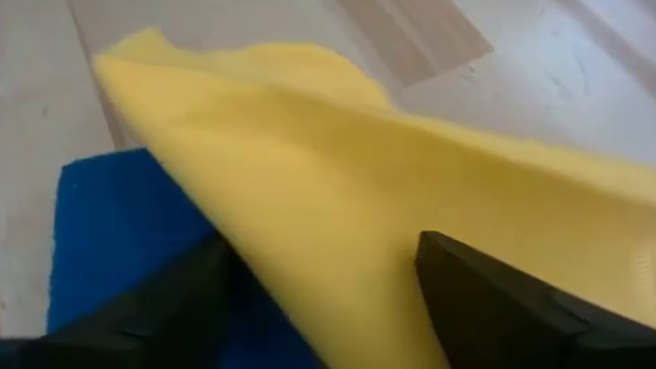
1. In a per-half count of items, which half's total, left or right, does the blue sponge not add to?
right
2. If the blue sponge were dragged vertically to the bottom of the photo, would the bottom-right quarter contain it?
no
